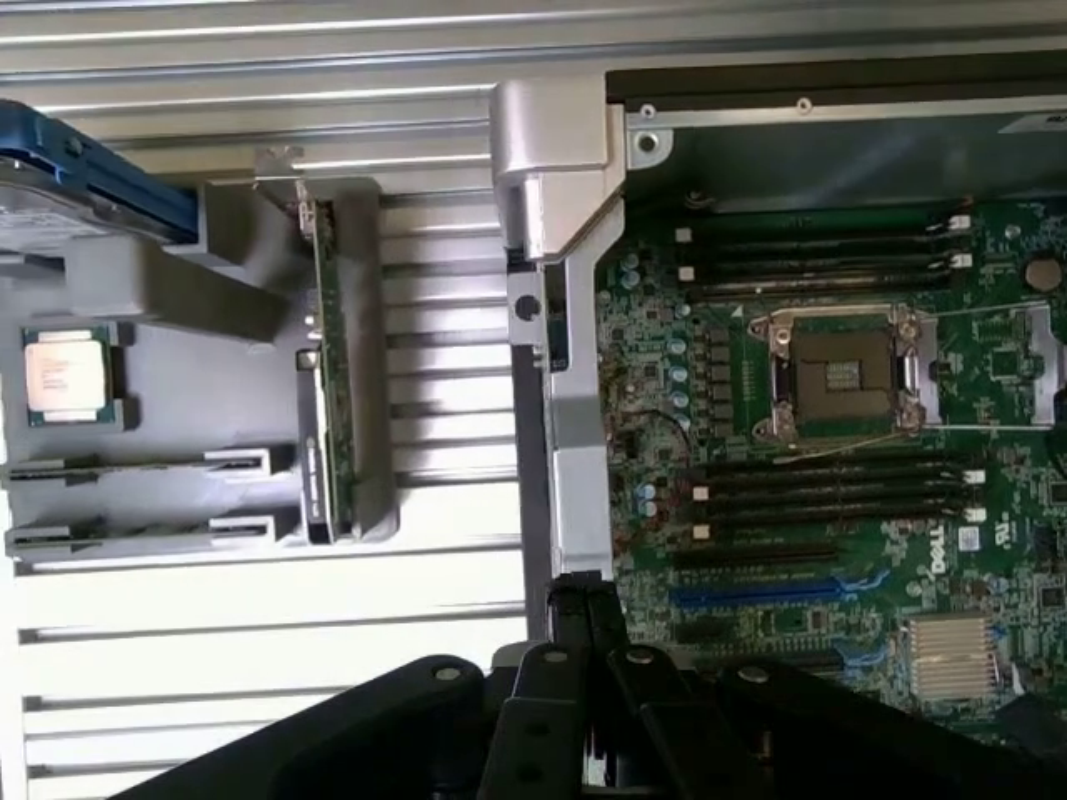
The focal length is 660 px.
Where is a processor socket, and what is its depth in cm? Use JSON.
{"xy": [851, 375], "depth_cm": 36.0}
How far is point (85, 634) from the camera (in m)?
0.382
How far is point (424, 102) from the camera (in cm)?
37.5
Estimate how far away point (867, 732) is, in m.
0.086
